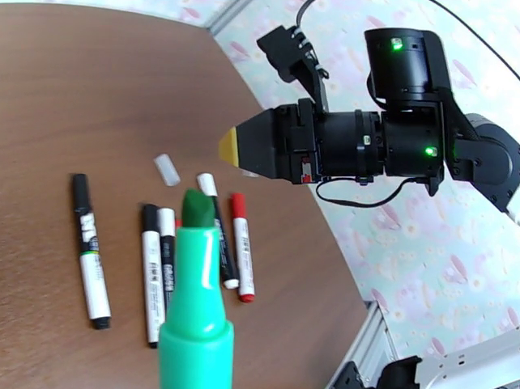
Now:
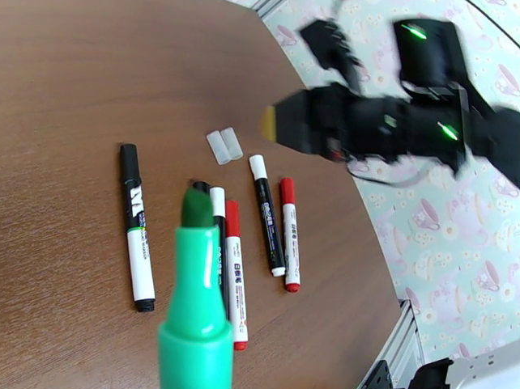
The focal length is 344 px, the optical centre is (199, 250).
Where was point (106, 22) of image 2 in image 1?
[58, 55]
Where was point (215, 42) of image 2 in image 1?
[165, 65]
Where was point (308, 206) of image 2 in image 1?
[259, 219]
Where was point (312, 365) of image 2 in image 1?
[273, 371]
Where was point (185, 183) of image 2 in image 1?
[135, 206]
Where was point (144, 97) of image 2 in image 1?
[94, 127]
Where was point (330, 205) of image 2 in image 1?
[284, 216]
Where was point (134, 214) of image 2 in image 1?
[86, 240]
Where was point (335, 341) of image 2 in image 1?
[297, 347]
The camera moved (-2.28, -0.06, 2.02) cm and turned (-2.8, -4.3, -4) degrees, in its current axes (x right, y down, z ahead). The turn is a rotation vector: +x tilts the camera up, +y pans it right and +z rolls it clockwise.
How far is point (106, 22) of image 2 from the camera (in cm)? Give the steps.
In image 1: (58, 55)
Lens distortion: too large to triangulate
Depth by eye ≈ 33.1 cm
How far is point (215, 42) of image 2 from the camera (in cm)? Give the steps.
In image 1: (165, 65)
Lens distortion: too large to triangulate
Depth by eye ≈ 45.0 cm
